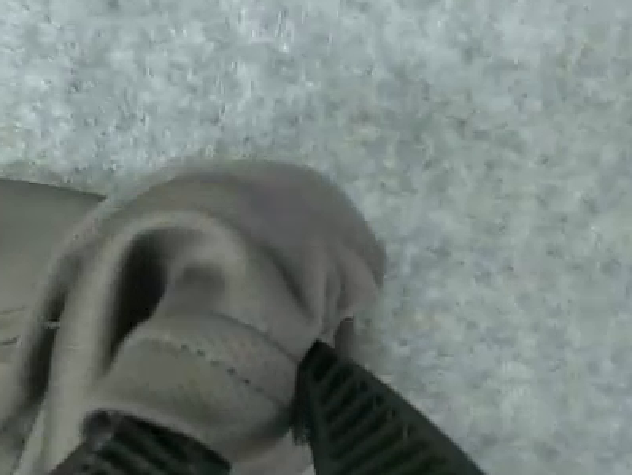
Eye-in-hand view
In this image, the depth of pixel (137, 221) is roughly 0.128 m.
The range offset of pixel (416, 100) beyond pixel (407, 432) is 0.087 m.
For pixel (562, 267) versus pixel (27, 375), the deeper object is pixel (562, 267).
